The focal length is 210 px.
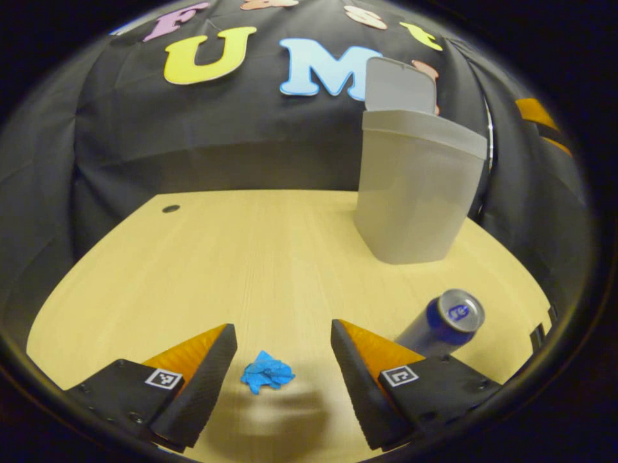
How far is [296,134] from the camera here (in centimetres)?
62.3

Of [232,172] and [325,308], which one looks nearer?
[325,308]

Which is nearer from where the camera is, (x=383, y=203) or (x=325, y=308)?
(x=325, y=308)

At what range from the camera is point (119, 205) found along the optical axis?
609 mm

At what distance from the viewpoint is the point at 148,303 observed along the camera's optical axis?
8.64 inches

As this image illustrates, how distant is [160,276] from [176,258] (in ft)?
0.196

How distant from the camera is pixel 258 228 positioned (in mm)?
450

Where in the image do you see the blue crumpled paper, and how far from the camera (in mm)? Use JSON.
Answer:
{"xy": [268, 373], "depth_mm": 154}

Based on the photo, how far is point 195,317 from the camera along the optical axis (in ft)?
0.724

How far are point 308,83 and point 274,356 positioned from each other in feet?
2.606

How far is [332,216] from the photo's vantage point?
53.4 cm

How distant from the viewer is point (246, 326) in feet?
0.737

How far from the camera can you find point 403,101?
0.370 m

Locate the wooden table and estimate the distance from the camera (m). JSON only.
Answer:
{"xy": [230, 256], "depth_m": 0.349}

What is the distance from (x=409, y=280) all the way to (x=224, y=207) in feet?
1.648

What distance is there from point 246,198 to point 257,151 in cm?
19.4

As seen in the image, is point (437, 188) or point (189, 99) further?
point (189, 99)

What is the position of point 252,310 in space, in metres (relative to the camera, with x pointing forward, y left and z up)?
(0.249, 0.074, -0.121)

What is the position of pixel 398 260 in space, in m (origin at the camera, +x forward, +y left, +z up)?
(0.364, -0.173, -0.061)

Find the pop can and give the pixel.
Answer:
[443,325]
